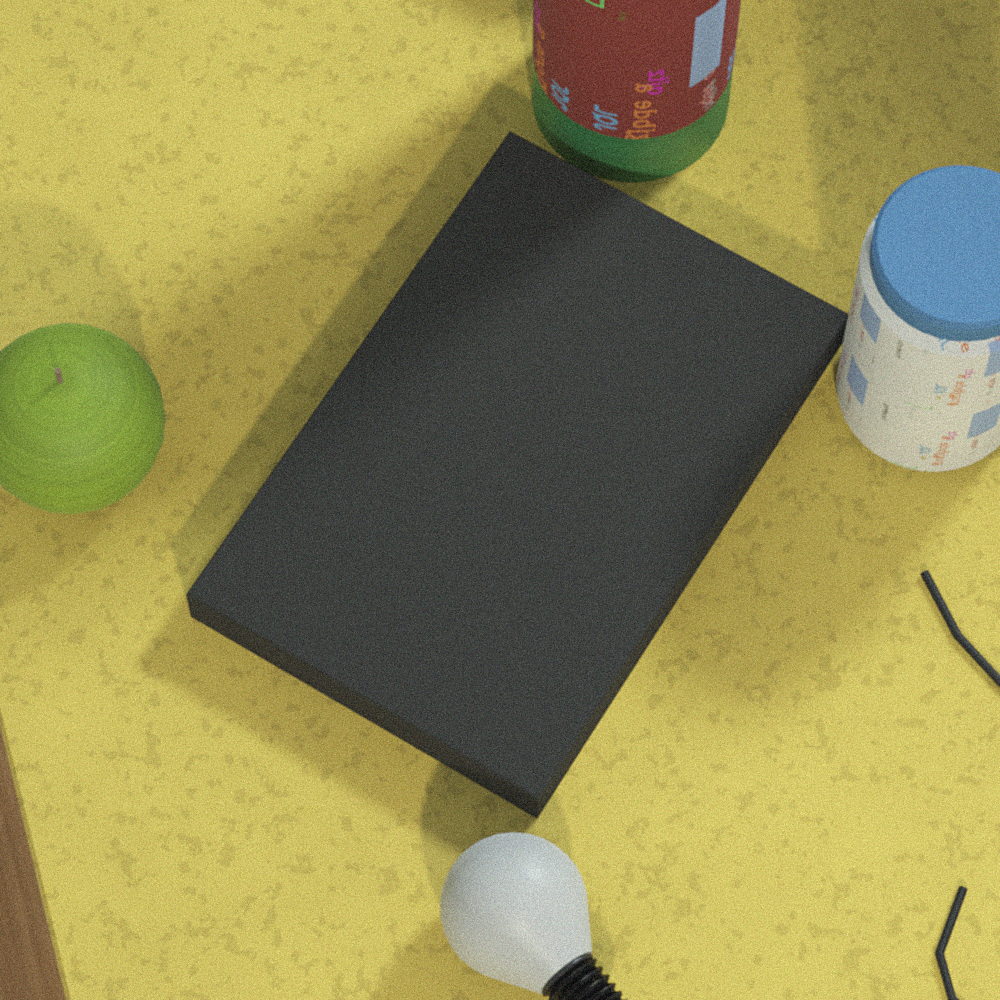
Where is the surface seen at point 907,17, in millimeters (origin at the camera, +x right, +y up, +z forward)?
(183, 217, 1696)

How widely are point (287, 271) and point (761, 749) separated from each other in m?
0.298

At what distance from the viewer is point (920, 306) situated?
1484 millimetres

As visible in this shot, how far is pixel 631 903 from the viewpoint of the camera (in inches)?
60.27

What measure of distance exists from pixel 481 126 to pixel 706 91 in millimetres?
115

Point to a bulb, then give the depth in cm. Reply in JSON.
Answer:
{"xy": [523, 918], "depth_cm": 147.1}

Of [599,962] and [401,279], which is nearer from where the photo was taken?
[599,962]

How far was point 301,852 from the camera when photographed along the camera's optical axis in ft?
5.050

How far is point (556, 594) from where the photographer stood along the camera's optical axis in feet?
5.103

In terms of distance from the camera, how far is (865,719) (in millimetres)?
1562

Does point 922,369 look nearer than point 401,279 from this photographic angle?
Yes

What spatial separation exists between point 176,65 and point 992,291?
1.340ft

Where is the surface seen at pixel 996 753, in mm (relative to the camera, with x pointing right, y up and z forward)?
(205, -105, 1557)

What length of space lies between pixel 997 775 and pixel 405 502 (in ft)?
0.883

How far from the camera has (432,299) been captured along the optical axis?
1609 mm

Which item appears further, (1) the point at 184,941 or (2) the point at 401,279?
(2) the point at 401,279

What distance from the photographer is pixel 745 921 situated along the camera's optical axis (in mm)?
1528

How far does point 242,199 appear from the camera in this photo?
1659 mm
